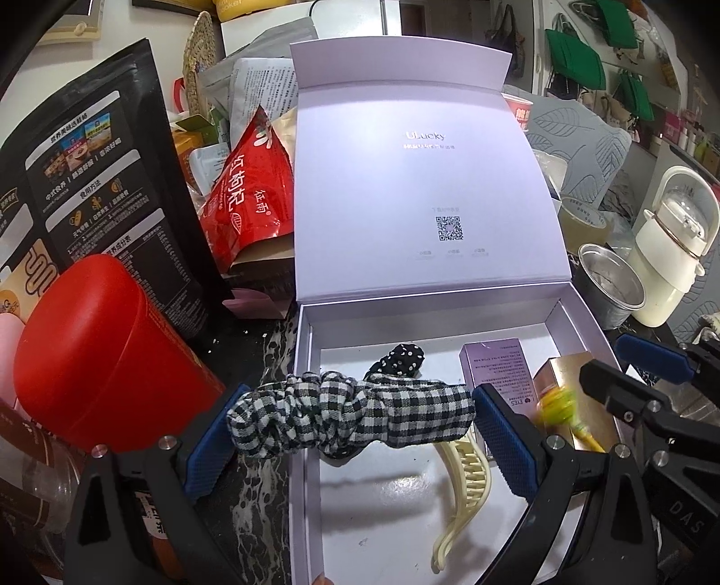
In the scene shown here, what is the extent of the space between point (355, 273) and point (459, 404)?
0.12 m

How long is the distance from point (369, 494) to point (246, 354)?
0.510ft

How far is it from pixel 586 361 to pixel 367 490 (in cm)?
18.0

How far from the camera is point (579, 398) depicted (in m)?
0.13

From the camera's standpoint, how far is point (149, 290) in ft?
0.52

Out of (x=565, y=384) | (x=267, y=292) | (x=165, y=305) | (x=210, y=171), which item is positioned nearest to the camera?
(x=565, y=384)

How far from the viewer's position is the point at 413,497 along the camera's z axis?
0.14 meters

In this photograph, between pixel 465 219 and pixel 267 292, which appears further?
pixel 267 292

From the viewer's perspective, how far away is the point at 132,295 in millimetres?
97

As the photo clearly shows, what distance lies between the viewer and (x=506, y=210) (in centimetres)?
18.7

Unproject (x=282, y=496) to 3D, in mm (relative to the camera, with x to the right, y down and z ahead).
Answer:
(-52, 131, 150)

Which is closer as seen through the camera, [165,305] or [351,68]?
[165,305]

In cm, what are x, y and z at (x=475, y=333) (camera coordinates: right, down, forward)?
(9.9, 2.4, 21.8)

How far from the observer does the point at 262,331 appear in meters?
0.25

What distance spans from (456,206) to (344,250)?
0.09m

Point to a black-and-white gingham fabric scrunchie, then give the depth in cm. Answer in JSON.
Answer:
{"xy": [351, 415], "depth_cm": 8.3}

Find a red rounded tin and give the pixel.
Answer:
(104, 355)

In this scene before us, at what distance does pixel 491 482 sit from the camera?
0.13m

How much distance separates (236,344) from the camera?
23.8cm
